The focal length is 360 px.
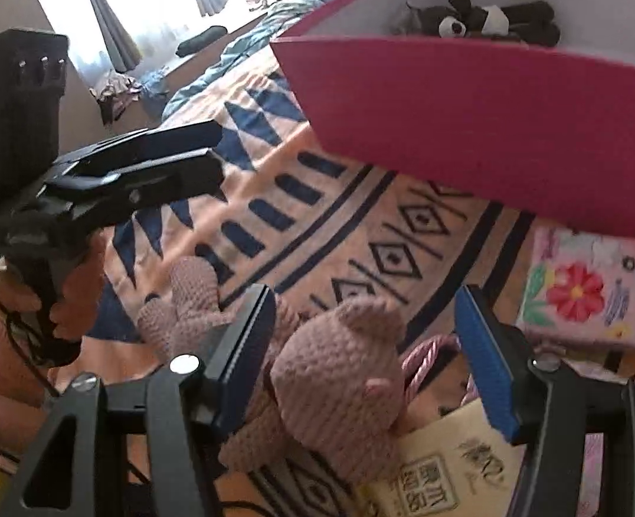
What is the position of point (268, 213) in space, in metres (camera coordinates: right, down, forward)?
(-0.037, -0.033, 0.274)

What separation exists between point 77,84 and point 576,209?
7.185ft

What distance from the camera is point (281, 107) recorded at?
0.368m

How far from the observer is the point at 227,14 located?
2.058 metres

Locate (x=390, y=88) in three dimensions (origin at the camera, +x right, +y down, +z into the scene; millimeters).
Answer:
(39, -92, 181)

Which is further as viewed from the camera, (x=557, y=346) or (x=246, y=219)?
(x=246, y=219)

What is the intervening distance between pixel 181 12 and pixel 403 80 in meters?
2.525

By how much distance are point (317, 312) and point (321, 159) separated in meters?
0.135

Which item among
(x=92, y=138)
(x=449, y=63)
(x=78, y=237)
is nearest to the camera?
(x=78, y=237)

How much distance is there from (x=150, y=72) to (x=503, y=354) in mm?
2510

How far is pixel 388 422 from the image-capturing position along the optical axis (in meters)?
0.121

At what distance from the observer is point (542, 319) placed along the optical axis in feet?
0.424

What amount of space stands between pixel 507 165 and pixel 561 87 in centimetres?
6.2

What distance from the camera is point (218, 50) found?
194.5 centimetres

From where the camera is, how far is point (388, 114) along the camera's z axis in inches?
7.88

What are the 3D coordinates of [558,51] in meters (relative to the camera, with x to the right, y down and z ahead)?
(0.090, -0.075, 0.098)

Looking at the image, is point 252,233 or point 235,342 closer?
point 235,342

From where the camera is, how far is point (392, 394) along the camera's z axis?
0.120 m

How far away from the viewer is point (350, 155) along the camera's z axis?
10.71 inches

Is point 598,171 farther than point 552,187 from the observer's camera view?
No

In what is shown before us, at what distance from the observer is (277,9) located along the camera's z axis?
103.4cm

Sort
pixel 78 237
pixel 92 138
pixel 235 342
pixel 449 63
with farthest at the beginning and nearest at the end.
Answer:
pixel 92 138 → pixel 449 63 → pixel 78 237 → pixel 235 342

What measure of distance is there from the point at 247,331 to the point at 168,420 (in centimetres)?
3.6
